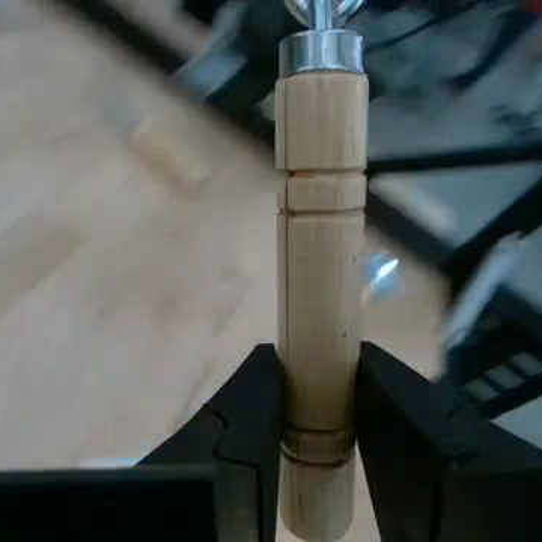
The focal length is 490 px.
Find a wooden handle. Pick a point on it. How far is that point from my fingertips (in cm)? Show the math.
Where the fingertips would meet: pixel (309, 361), depth ≈ 11.0 cm
Wooden handle: pixel (322, 97), depth ≈ 8.4 cm
Forward = object depth − fingertip depth = 8.4 − 11.0 = -2.6 cm
Right of the fingertips ≈ 0.0 cm
Down from the fingertips ≈ -5.0 cm
Straight-line distance = √(forward² + right² + down²) = √((-2.6)² + 0.0² + (-5.0)²) = 5.6 cm
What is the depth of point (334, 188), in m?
0.087
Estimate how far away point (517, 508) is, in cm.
4.5
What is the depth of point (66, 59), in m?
0.542
